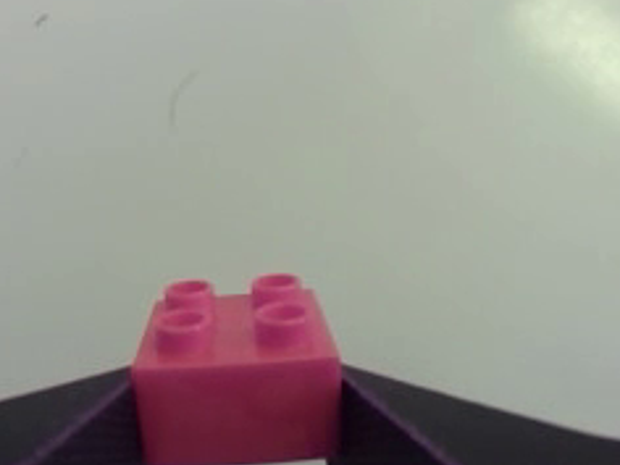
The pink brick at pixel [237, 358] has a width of 3.3 centimetres.
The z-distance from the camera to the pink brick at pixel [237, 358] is 9.3 centimetres.
